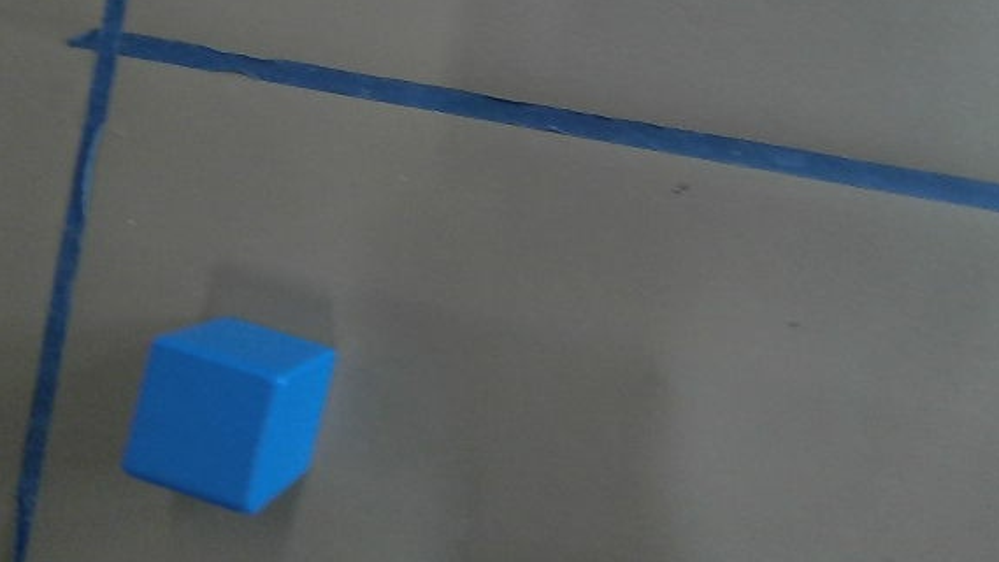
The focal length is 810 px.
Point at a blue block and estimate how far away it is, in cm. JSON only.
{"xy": [232, 390], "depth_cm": 26.8}
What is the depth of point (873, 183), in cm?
29.8
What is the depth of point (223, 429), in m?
0.267
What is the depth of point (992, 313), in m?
0.292
